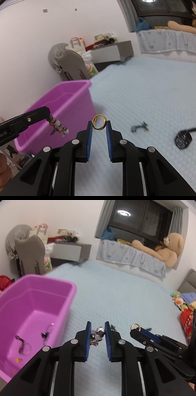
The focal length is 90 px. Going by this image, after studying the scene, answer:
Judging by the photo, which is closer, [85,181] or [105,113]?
[85,181]

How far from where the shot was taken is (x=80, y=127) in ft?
1.124

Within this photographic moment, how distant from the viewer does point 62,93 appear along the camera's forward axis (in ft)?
1.611

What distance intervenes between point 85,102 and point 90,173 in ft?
0.830

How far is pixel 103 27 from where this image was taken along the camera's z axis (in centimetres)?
114.7

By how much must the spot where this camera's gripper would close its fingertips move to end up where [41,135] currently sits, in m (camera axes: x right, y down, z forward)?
(-0.151, 0.053, 0.071)

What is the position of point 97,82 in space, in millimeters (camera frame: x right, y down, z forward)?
(-2, -128, 763)

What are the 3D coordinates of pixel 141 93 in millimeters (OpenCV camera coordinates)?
(242, -27, 475)

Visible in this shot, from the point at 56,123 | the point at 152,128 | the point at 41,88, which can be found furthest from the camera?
the point at 41,88

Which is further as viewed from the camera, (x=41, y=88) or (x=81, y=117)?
(x=41, y=88)

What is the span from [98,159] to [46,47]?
1.592 meters

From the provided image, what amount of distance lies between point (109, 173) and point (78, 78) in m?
1.023

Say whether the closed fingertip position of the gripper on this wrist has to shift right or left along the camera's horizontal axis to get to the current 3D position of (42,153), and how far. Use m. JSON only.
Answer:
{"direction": "left", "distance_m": 0.048}

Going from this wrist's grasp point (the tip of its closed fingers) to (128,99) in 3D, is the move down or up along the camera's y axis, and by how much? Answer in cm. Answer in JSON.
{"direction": "up", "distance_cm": 3.3}

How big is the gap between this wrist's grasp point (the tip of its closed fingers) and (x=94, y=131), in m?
0.262

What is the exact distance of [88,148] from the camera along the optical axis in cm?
7.5

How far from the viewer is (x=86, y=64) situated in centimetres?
97.0

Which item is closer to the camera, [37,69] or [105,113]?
[105,113]

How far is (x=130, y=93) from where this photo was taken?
1.682 feet

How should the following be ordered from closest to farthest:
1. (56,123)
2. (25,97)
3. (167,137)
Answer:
(56,123), (167,137), (25,97)

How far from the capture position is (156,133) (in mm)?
264

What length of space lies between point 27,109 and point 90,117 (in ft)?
1.010

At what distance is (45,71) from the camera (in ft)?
4.063

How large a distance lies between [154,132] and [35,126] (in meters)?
0.525

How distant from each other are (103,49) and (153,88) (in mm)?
744

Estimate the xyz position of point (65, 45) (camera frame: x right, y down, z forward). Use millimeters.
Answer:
(-491, -798, 1184)

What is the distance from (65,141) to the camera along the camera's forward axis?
0.917 ft
